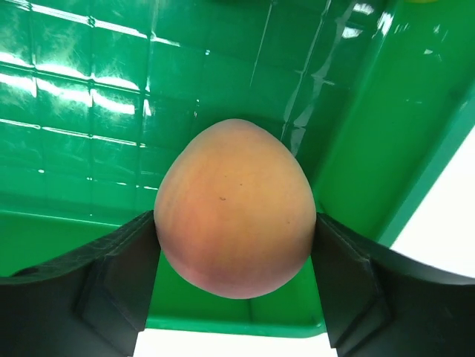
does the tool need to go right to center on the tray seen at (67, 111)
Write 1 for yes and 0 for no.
0

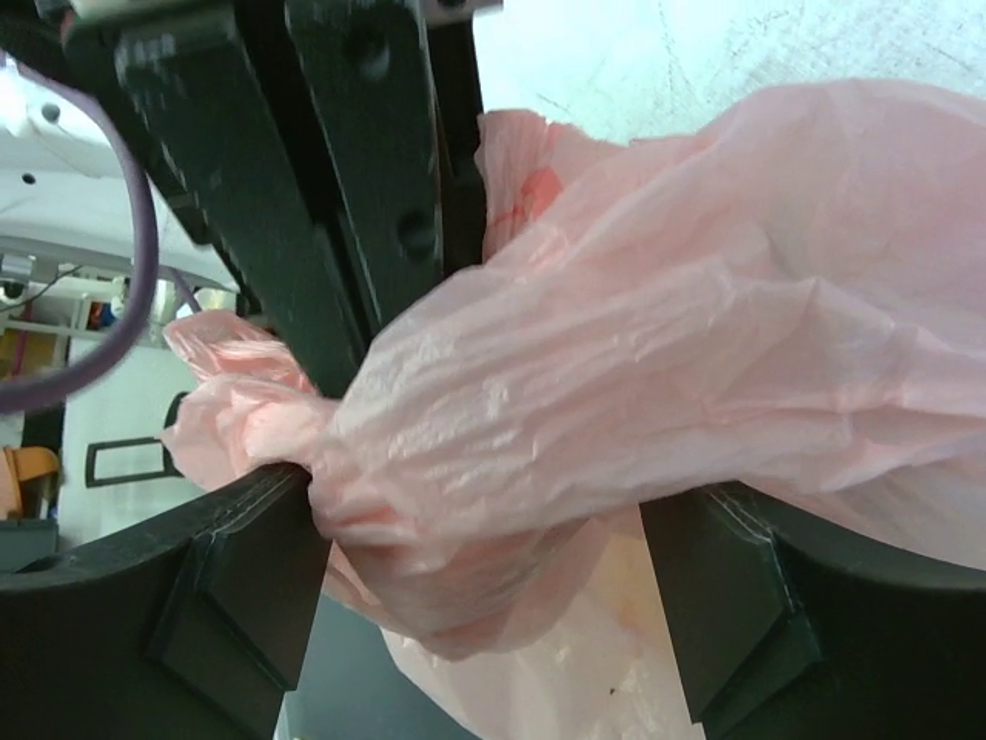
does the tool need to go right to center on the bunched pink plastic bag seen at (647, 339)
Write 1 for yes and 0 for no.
1

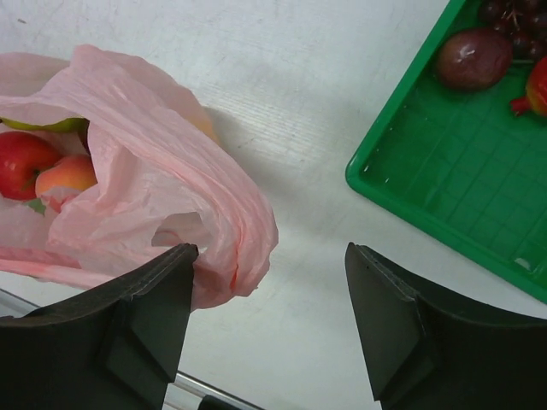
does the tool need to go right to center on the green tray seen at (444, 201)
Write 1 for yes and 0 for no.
1

